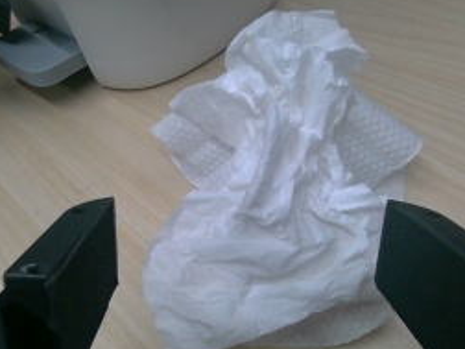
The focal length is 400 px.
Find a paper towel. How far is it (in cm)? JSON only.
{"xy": [279, 213], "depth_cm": 14.2}
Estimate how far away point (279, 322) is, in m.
0.131
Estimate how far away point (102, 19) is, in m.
0.216
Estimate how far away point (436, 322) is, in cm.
7.8
